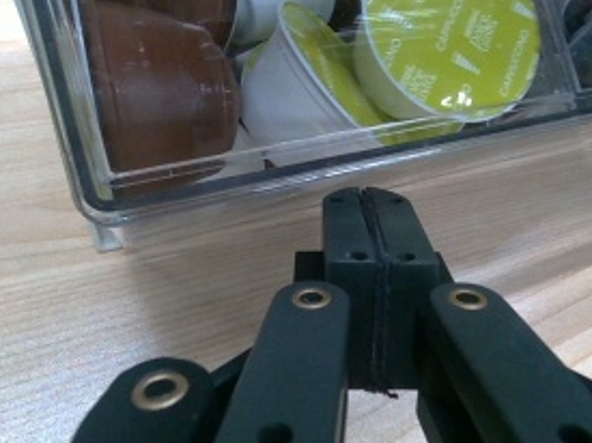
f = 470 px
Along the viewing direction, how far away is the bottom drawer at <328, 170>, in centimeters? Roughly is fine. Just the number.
10
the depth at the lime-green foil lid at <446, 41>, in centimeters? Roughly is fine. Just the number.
12
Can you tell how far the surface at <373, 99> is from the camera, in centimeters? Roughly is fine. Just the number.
12
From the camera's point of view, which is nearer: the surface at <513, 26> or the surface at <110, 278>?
surface at <513, 26>
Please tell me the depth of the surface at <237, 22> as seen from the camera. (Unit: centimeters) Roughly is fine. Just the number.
14
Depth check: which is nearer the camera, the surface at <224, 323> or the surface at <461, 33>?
surface at <461, 33>
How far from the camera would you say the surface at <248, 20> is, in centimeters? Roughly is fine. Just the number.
15
